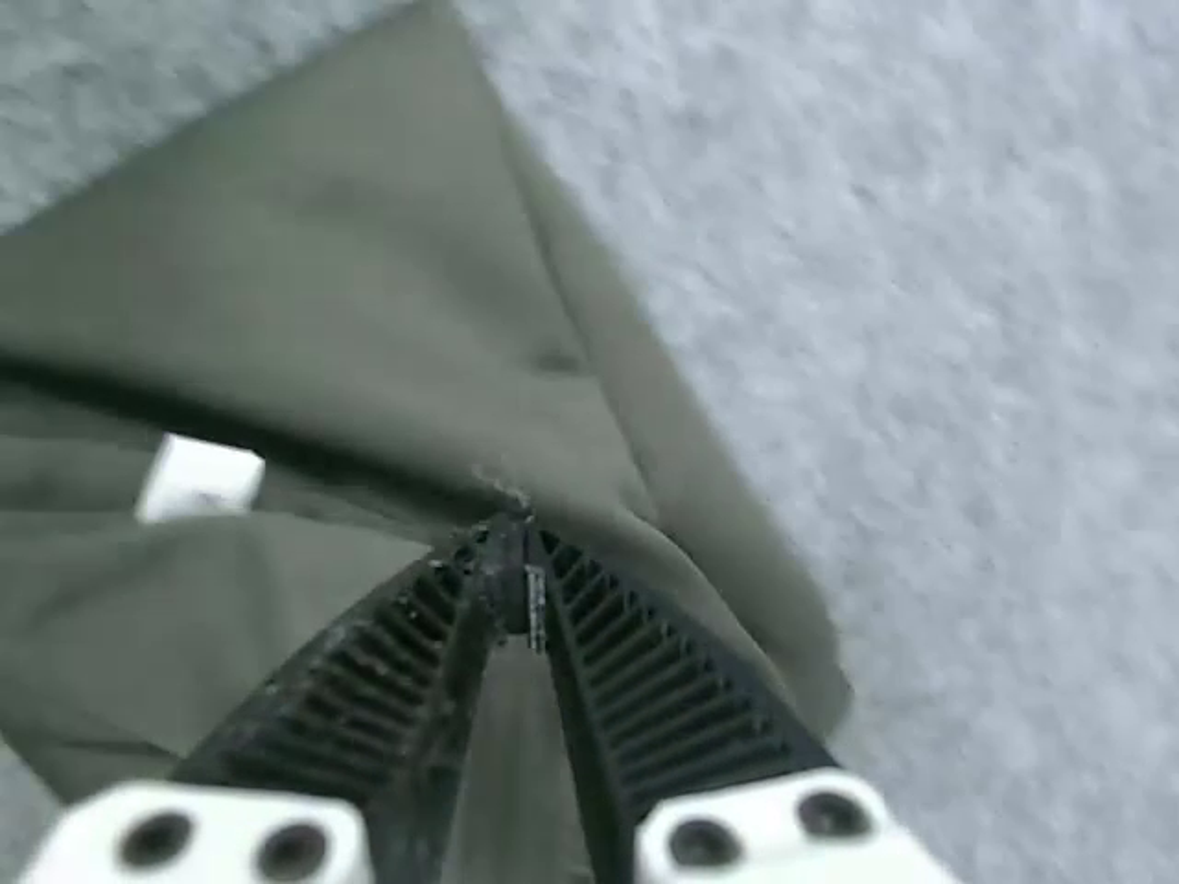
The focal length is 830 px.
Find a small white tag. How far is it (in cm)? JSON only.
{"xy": [199, 479], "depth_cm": 15.3}
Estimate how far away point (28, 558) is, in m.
0.150
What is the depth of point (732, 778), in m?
0.084
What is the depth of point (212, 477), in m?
0.153
